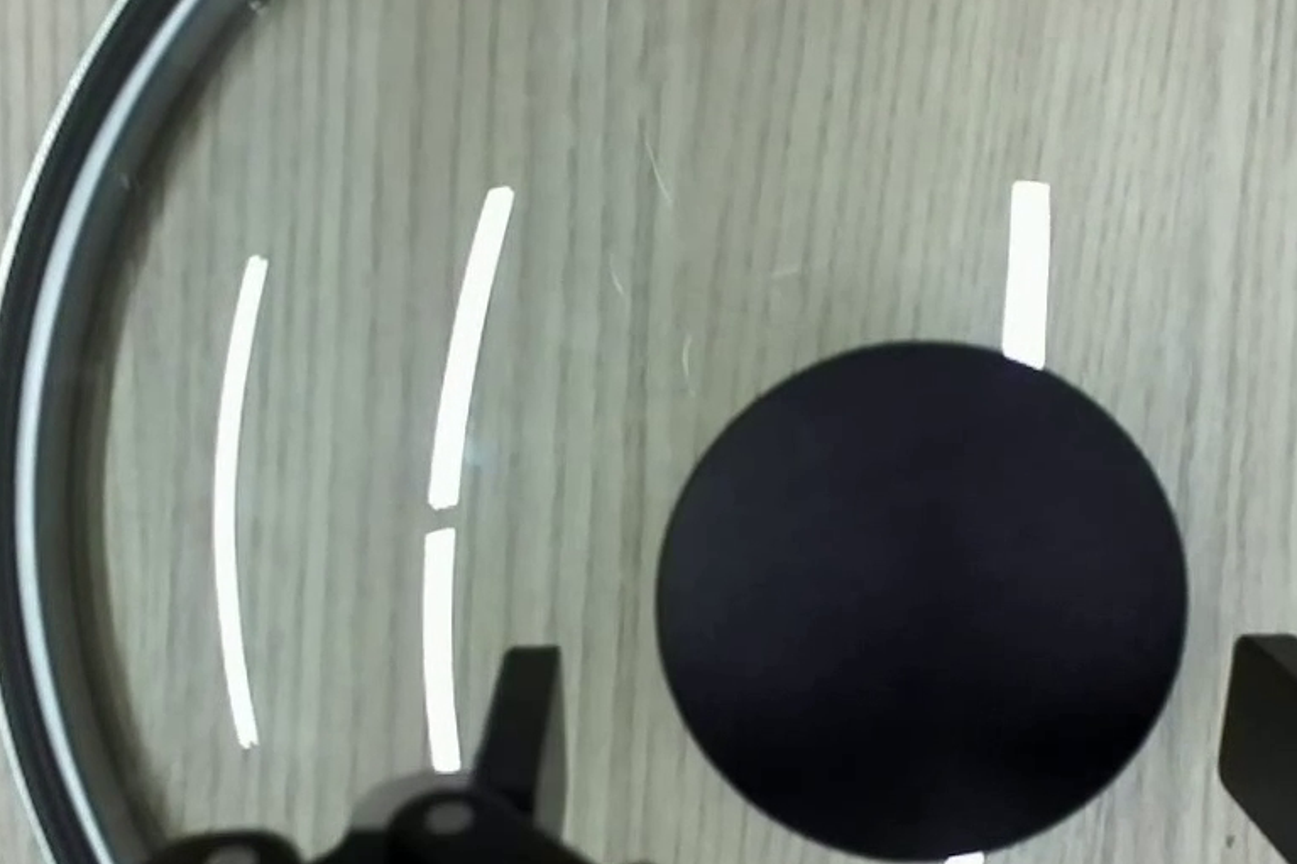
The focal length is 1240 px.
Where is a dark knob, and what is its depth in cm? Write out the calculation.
Position in the image: (919, 597)
Edge pixels: (732, 419), (1115, 780)
Span in pixels = sqrt((1115 - 732)**2 + (780 - 419)**2) = 526 px
Actual span ~ 5.7 cm
Distance from the camera = focal length * actual span / span in pixels = 1240 * 5.7 / 526 = 13.4 cm
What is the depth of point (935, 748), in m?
0.14
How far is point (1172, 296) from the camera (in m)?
0.19
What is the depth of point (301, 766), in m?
0.20
